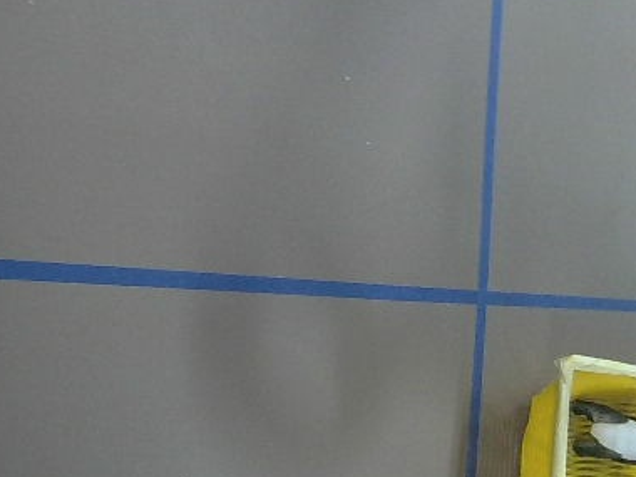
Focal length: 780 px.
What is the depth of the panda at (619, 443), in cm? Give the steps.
Physical span ≈ 3.4 cm
Endpoints: (617, 460), (624, 415)
Span in pixels = √((624 − 617)² + (460 − 415)²) = 46 px
Depth = focal length × physical span / span in pixels = 780 × 3.4 / 46 = 57.7 cm
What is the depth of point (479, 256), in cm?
55.6
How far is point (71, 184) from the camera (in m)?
0.41
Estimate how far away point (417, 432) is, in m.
0.53
